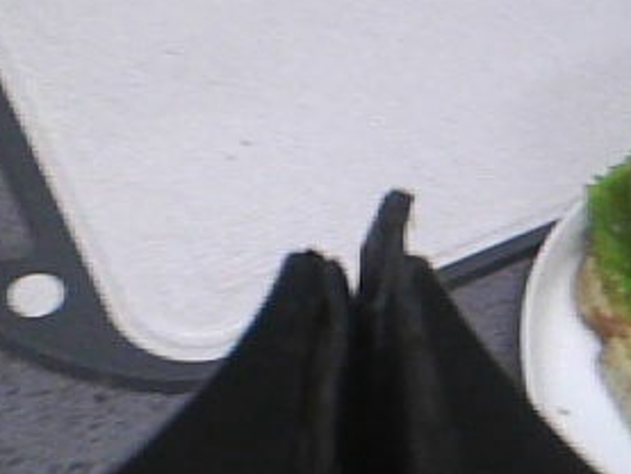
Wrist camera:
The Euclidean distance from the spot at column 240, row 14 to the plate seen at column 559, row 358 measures 7.1 inches.
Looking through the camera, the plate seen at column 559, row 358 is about 14.0 inches away.
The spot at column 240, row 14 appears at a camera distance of 17.0 inches.
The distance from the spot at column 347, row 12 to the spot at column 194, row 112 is 3.2 inches.
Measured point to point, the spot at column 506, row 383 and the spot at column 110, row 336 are 10.3 inches apart.
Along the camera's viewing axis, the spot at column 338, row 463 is 4.2 inches out.
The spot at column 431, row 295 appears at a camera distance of 4.3 inches.
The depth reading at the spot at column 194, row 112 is 15.8 inches.
